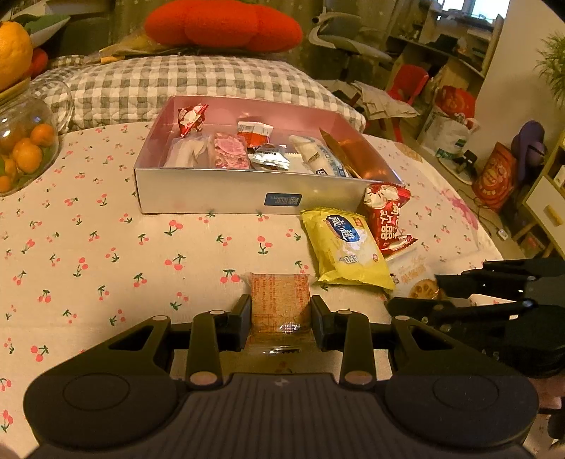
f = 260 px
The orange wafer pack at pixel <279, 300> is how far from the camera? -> roughly 5.9 inches
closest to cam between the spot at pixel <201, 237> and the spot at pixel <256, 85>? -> the spot at pixel <201, 237>
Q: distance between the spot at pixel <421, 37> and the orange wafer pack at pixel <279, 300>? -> roughly 106.9 inches
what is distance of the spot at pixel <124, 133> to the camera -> roughly 11.8 inches
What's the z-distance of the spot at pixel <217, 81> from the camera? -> roughly 13.8 inches
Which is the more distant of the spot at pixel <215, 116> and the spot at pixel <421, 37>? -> the spot at pixel <421, 37>
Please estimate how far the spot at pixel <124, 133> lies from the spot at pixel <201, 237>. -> roughly 9.2 inches
